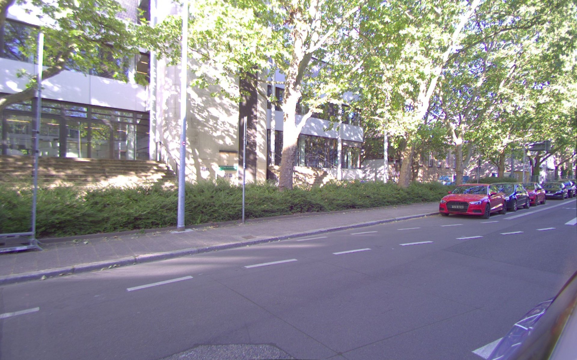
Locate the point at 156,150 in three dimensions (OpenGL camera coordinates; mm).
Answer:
(-7370, 1453, -17176)

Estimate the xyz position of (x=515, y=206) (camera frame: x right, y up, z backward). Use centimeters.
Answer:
(1166, -145, -1504)

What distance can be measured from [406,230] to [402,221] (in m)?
2.23

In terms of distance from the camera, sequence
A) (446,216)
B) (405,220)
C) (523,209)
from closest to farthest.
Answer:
(405,220) → (446,216) → (523,209)

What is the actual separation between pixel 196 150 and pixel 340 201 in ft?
28.7

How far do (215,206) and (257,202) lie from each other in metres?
1.69

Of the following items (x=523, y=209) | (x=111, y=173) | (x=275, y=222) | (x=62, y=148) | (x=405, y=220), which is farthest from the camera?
(x=62, y=148)

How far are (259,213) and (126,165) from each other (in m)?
8.53

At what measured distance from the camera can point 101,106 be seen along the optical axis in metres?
18.2

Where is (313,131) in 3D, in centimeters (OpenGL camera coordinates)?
(283, 425, -2950)

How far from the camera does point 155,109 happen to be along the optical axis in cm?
1631

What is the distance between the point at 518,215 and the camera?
12553mm

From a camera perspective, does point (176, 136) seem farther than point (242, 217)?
Yes

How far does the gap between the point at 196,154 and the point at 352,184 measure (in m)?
8.70

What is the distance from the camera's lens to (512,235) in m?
8.10

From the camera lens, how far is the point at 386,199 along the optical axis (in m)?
14.9

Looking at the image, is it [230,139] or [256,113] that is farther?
[256,113]

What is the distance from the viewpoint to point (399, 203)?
15522 mm

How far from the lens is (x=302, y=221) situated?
9.86 meters

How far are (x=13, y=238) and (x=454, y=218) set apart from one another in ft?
43.5

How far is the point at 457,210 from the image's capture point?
1234 cm

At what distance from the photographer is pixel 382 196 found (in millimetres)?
14988
